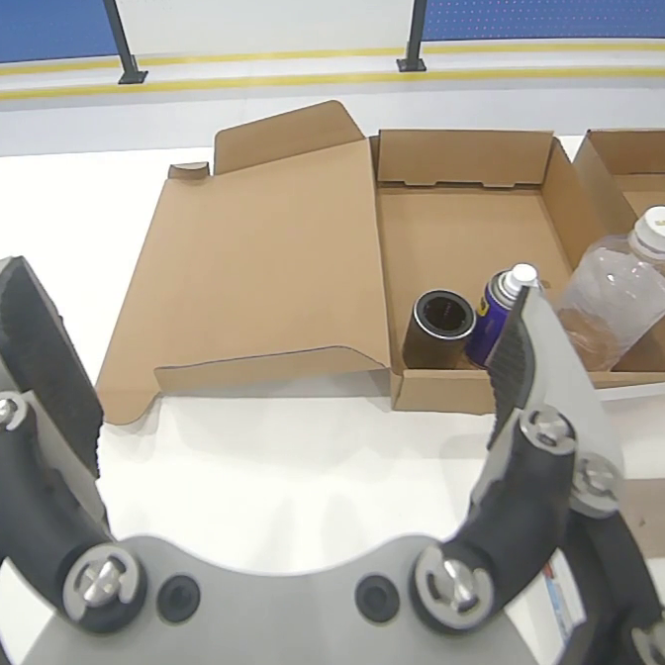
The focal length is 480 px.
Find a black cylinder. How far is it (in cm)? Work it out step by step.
Location: (442, 318)
Opposite edges: (409, 323), (466, 340)
Size in the image = √((466 − 409)² + (340 − 323)²) = 59 px
Actual size ≈ 4.5 cm
Distance = focal length × actual size / size in the image = 480 × 4.5 / 59 = 36.6 cm
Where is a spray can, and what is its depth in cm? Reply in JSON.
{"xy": [496, 288], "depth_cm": 37.1}
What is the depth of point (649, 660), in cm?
5.9
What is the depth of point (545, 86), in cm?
222.4
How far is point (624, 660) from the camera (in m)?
0.060
